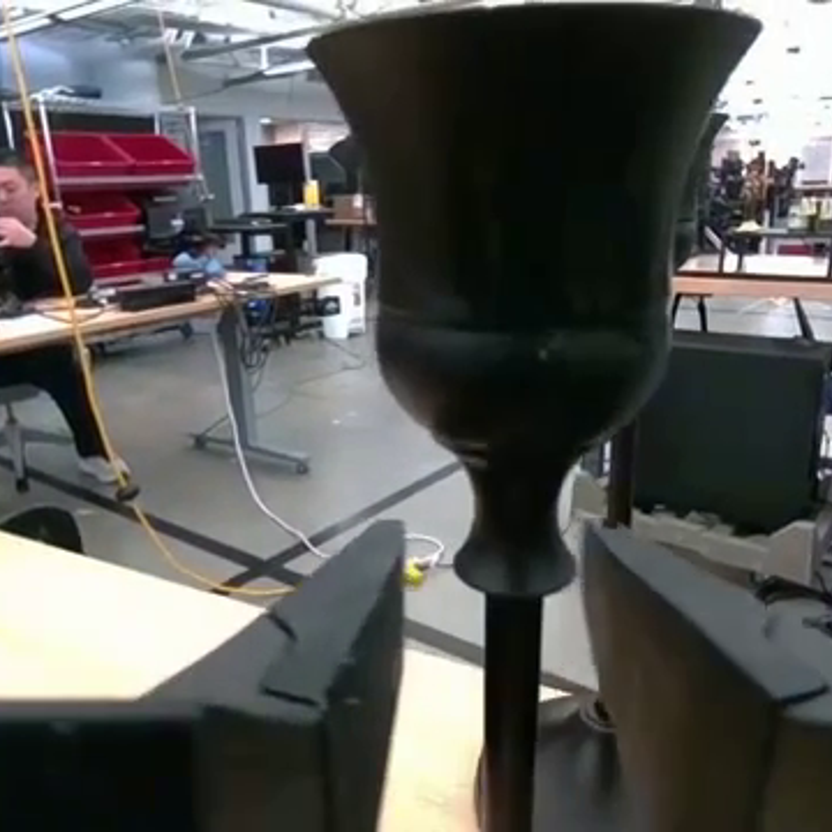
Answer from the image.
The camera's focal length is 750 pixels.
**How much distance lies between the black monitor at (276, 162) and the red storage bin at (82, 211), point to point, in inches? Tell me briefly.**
Roughly 54.0 inches in a straight line.

